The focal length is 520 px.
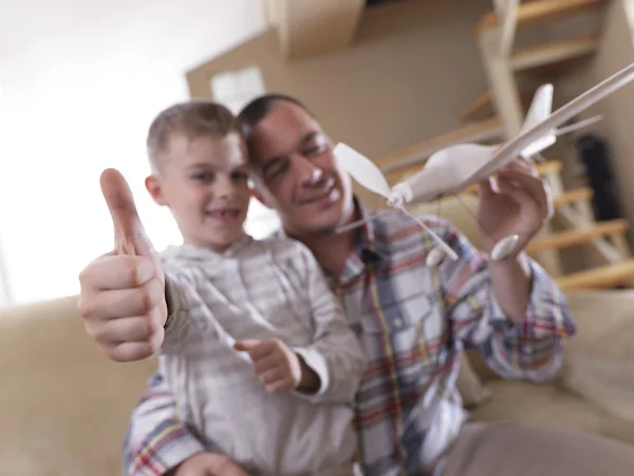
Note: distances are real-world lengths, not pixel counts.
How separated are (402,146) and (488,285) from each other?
6.26 feet

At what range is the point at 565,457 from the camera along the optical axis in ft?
1.91

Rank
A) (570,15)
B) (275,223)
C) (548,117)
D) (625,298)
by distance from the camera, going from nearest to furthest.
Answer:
1. (548,117)
2. (625,298)
3. (275,223)
4. (570,15)

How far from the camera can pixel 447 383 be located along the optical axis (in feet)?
2.43

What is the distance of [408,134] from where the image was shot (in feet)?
8.38

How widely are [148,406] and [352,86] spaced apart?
86.4 inches

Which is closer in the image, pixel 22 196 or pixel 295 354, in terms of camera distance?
pixel 295 354

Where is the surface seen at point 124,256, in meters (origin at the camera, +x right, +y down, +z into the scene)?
(-0.11, 0.01, 0.29)

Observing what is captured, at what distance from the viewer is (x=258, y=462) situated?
488mm

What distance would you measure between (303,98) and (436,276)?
1919 millimetres

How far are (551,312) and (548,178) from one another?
1.26 metres

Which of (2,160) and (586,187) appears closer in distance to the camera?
(2,160)

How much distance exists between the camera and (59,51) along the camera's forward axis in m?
1.10

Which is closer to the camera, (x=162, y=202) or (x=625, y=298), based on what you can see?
(x=162, y=202)

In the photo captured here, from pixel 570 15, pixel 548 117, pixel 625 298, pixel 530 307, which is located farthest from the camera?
pixel 570 15

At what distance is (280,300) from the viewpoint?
0.53 metres

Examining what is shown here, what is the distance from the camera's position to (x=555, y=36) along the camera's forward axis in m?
2.53

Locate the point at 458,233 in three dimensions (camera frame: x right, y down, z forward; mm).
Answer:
(205, -7, 757)

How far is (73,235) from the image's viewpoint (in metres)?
0.81

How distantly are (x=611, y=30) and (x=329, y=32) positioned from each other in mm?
1107

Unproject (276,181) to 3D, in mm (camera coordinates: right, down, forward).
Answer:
(-48, -67, 617)

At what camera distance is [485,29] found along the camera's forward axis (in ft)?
6.04

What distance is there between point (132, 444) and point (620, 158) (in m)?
2.04
